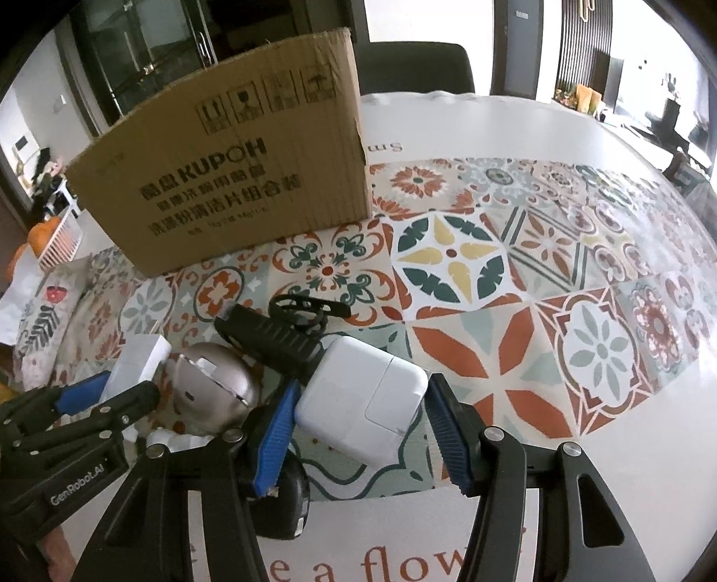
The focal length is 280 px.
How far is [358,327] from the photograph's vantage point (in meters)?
0.173

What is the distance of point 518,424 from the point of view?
0.124m

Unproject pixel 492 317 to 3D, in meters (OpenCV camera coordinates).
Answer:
(0.086, 0.016, 0.164)

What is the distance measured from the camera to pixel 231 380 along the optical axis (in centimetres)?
13.4

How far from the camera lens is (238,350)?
0.173 meters

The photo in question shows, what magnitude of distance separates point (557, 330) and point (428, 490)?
130 millimetres

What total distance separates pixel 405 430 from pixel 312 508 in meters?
0.080

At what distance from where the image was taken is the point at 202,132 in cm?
13.4

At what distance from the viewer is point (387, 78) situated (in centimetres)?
55.1

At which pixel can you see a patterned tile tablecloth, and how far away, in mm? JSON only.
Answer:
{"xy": [493, 313], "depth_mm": 166}

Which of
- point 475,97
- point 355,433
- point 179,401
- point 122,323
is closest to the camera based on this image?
point 355,433

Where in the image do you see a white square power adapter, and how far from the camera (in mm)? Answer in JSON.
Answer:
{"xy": [362, 400], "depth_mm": 98}

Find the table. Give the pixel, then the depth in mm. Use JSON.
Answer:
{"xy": [327, 257], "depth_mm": 210}

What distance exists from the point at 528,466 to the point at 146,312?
0.294 metres

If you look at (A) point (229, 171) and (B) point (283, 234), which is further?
(B) point (283, 234)

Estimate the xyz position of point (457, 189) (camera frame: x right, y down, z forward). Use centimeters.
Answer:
(9.4, -9.8, 24.3)

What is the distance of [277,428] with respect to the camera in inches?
3.23

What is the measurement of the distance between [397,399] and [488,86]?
1648 mm

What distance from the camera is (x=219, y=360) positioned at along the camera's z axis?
0.463 ft

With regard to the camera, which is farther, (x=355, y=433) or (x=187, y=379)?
(x=187, y=379)
